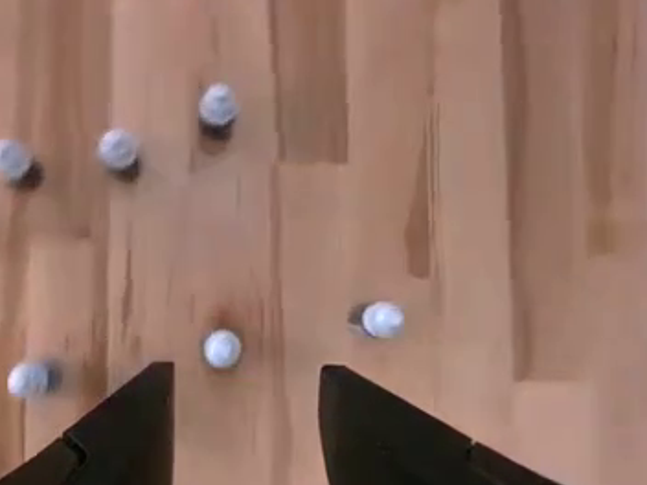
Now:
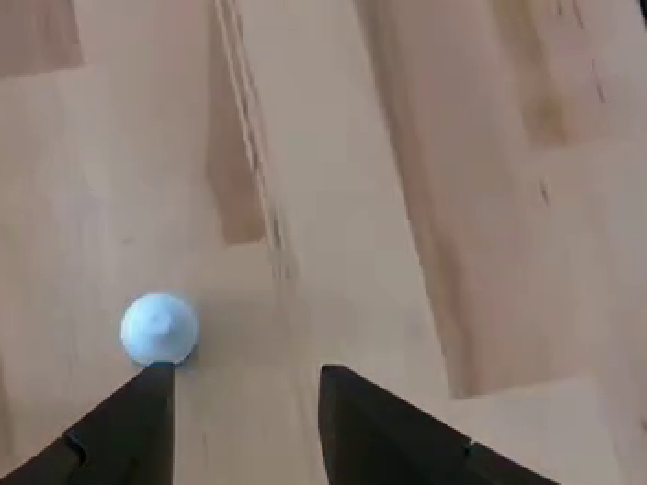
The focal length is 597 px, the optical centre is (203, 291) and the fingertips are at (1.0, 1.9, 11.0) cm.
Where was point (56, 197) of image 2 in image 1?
[323, 236]
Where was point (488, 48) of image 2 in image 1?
[576, 190]
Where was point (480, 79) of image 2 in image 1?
[567, 207]
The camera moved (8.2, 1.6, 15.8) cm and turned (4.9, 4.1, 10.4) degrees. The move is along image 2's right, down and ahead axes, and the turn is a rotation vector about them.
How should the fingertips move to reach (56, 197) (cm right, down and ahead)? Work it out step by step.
Same point in image 1: (323, 236)
Lens distortion: small
With the camera's turn undone = (323, 236) rotated by (-4.9, -4.1, -10.4) degrees = (272, 271)
Disparity in x = 272 - 56 = 216 px
Pixels from centre = 272 - 203 = 69 px
Depth = (focal length * move right - pixels from centre * move ahead) / disparity = (597 * 8.2 - 69 * 15.8) / 216 = (4895.4 - 1090.2) / 216 = 3805.2 / 216 = 17.6 cm
Right of the camera = (x - centre x) * depth / focal length = (56 - 203) * 17.6 / 597 = -4.3 cm
Down from the camera = (y - centre y) * depth / focal length = (197 - 291) * 17.6 / 597 = -2.8 cm
Offset = (right, down, depth) - fingertips = (-4.3, -2.8, 17.6) - (1.0, 1.9, 11.0) = (-5.3, -4.7, 6.6) cm
Between the fingers? no
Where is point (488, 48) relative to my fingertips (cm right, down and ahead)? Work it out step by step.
Same point in image 1: (576, 190)
Lens distortion: small
With the camera's turn undone = (576, 190) rotated by (-4.9, -4.1, -10.4) degrees = (496, 186)
Disparity in y = 186 - 48 = 138 px
Pixels from centre = 186 - 291 = -105 px
Depth = (focal length * move down - pixels from centre * move ahead) / disparity = (597 * 1.6 - (-105) * 15.8) / 138 = (955.2 - (-1659)) / 138 = 2614.2 / 138 = 18.9 cm
Right of the camera = (x - centre x) * depth / focal length = (488 - 203) * 18.9 / 597 = 9.0 cm
Down from the camera = (y - centre y) * depth / focal length = (48 - 291) * 18.9 / 597 = -7.7 cm
Offset = (right, down, depth) - fingertips = (9.0, -7.7, 18.9) - (1.0, 1.9, 11.0) = (8.0, -9.6, 7.9) cm
Between the fingers? no
